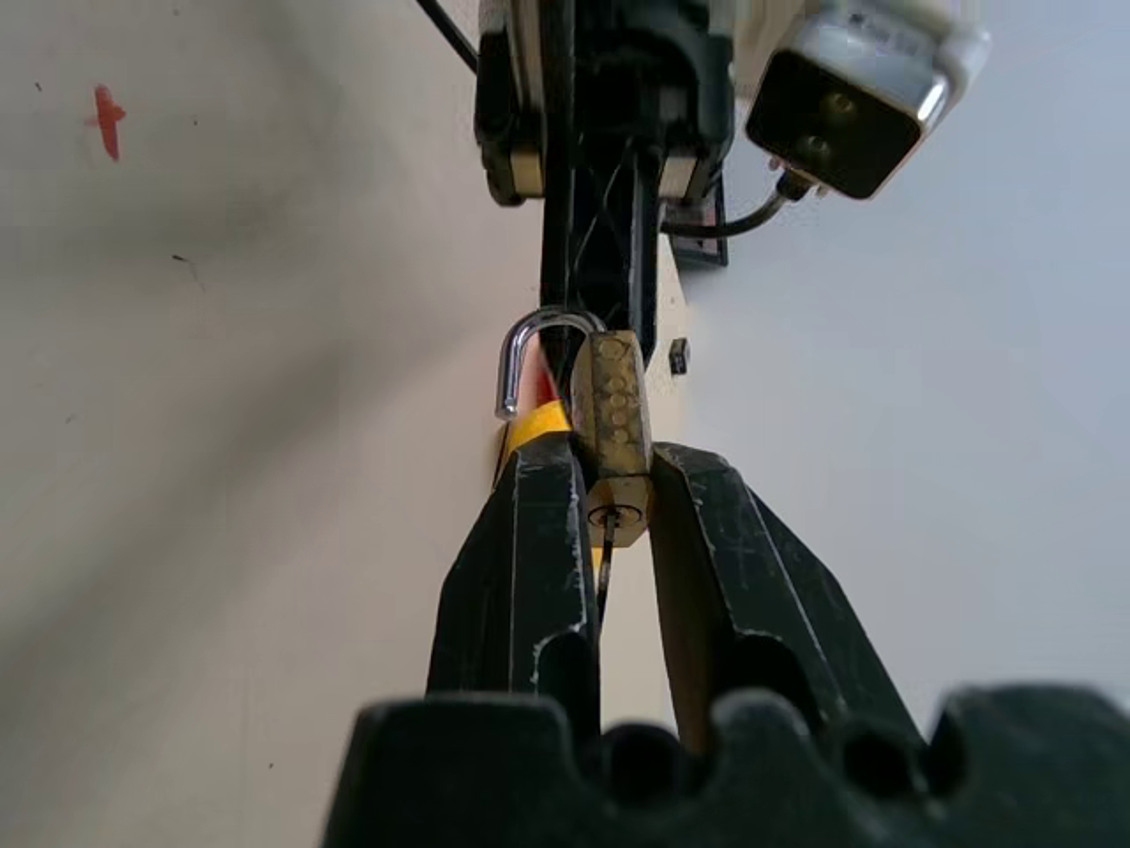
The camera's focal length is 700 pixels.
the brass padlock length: 4 cm.
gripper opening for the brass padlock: 1 cm.
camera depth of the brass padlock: 11 cm.
